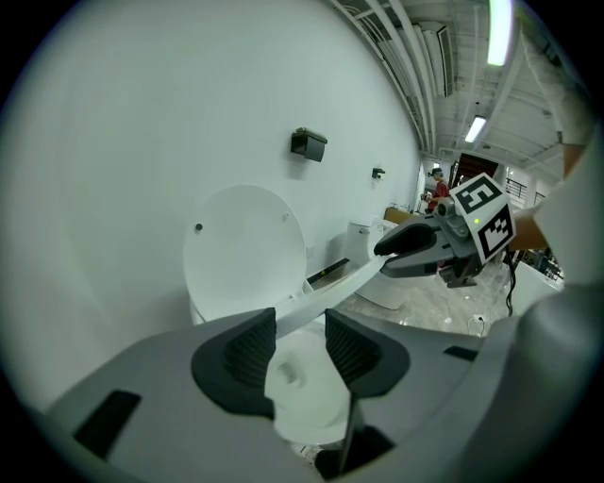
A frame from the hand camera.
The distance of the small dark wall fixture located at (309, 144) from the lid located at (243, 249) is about 59.1 cm.
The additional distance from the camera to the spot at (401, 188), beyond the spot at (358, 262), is 130.5 cm.
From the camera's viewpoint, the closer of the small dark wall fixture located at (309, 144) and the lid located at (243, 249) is the lid.
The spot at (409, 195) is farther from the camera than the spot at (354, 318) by 301.6 cm.
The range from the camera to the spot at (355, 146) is 101.9 cm.
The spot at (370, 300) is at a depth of 109.5 cm.
